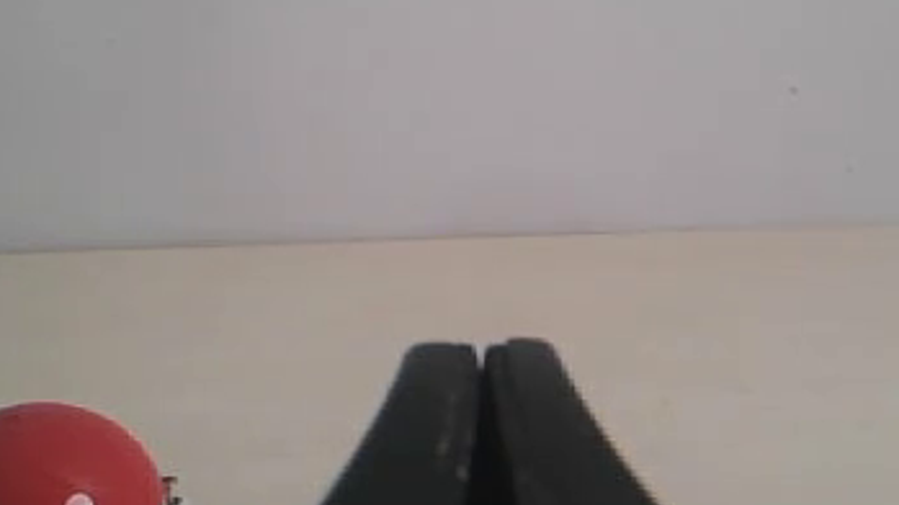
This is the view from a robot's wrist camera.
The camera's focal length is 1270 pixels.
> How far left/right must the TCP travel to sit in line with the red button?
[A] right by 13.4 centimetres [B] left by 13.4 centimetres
B
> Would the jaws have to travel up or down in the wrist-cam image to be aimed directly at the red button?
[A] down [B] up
A
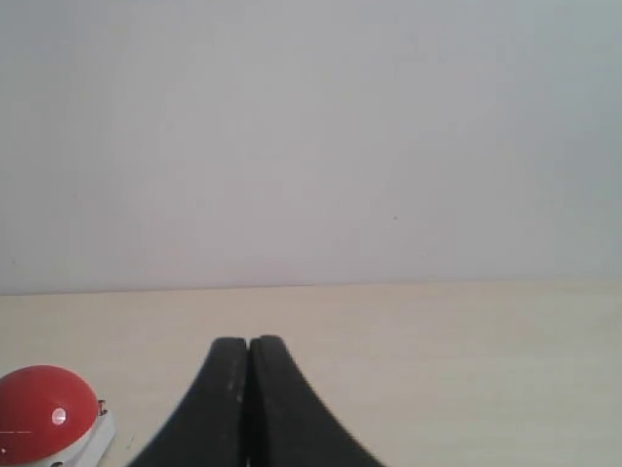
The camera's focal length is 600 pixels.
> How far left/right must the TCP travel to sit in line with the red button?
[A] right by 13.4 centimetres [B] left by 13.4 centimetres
B
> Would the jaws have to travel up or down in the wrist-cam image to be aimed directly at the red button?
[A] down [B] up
A
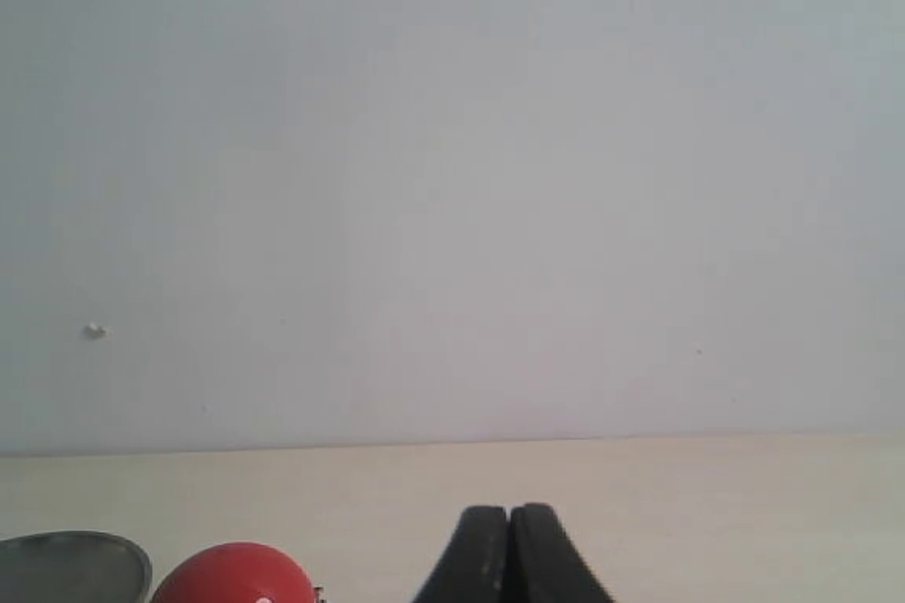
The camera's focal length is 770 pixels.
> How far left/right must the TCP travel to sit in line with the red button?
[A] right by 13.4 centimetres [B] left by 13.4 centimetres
B
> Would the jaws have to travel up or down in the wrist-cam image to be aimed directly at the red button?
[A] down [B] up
A
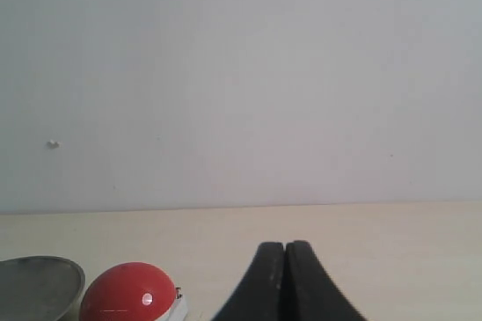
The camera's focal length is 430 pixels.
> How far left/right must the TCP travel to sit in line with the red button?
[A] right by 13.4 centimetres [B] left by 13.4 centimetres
B
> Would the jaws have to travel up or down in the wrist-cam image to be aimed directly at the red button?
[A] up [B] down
B
